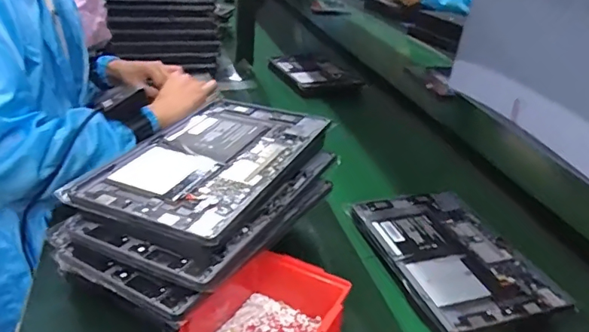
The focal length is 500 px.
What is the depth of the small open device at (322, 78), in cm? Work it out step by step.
Edge pixels: (268, 61), (364, 83)
Real size ≈ 25.1 cm
Size in pixels = √((364 − 268)² + (83 − 61)²) = 98 px
Depth = focal length × real size ÷ size in pixels = 500 × 25.1 ÷ 98 = 128.1 cm
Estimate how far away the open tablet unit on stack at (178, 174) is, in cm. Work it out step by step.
Edge pixels: (57, 195), (330, 122)
Real size ≈ 30.5 cm
Size in pixels = √((330 − 57)² + (195 − 122)²) = 283 px
Depth = focal length × real size ÷ size in pixels = 500 × 30.5 ÷ 283 = 53.9 cm
